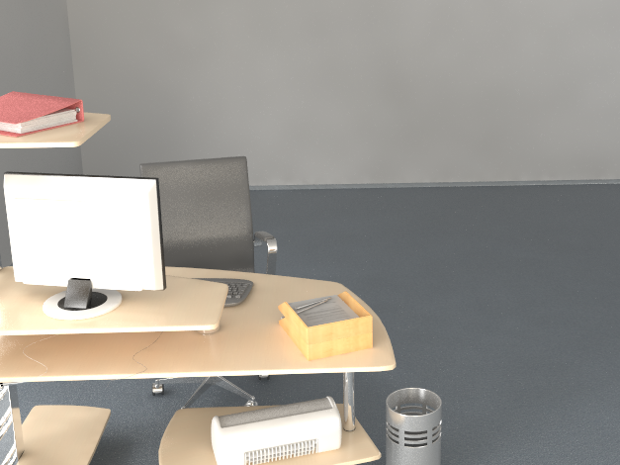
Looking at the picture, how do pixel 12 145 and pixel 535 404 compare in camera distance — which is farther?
pixel 535 404

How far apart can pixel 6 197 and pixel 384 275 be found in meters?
2.96

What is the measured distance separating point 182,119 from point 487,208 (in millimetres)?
2564

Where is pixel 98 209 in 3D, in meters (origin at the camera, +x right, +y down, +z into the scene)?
(-0.66, -0.08, 2.83)

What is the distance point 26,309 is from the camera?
2929mm

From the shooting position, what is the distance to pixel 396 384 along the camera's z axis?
4182mm

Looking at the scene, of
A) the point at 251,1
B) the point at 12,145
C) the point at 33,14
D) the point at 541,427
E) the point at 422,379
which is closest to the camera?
the point at 12,145

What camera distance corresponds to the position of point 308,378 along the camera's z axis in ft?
14.0

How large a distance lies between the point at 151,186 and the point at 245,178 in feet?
4.42

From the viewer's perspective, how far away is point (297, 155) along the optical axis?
728cm

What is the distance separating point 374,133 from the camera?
7204 mm

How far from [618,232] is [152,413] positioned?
12.0 ft

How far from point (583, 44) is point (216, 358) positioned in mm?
5132

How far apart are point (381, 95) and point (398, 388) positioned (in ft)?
11.5

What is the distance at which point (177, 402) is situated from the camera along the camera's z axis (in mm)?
4114

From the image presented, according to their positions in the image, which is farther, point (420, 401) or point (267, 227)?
point (267, 227)

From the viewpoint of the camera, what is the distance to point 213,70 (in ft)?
23.2

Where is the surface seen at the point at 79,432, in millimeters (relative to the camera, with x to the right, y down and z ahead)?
(-911, 792, 3643)

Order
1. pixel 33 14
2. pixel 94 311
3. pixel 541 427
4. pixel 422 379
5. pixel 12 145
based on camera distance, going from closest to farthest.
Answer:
pixel 12 145, pixel 94 311, pixel 541 427, pixel 422 379, pixel 33 14

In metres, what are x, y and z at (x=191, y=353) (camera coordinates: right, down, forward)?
(-0.38, 0.39, 2.94)

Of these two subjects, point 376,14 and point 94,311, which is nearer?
point 94,311

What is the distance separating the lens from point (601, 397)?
3984mm

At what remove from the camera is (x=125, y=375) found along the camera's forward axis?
2.82 metres
